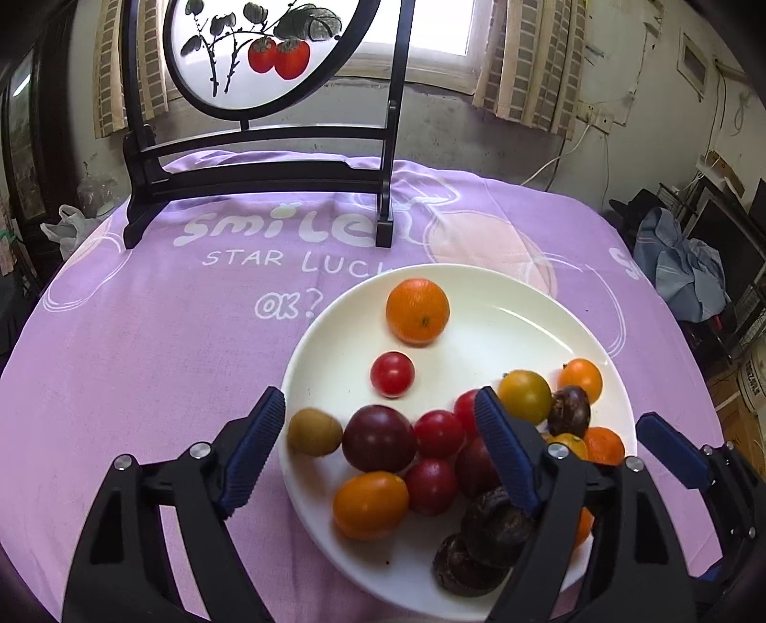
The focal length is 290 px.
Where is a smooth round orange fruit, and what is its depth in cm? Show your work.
Position in the image: (416, 305)
Edges: (394, 288), (440, 334)
Size in the image = sqrt((440 - 394)**2 + (334 - 288)**2) = 65 px
True size ~ 4.4 cm
Depth = focal length * true size / size in the image = 290 * 4.4 / 65 = 19.6 cm
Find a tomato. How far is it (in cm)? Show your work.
Position in the image: (392, 373)
Edges: (376, 390), (408, 358)
Size in the image = sqrt((408 - 376)**2 + (390 - 358)**2) = 45 px
True size ~ 2.9 cm
Depth = focal length * true size / size in the image = 290 * 2.9 / 45 = 18.7 cm
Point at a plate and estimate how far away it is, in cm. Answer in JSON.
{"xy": [503, 325], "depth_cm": 23.4}
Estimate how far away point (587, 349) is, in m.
0.205
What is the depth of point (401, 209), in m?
0.357
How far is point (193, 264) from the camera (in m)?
0.254
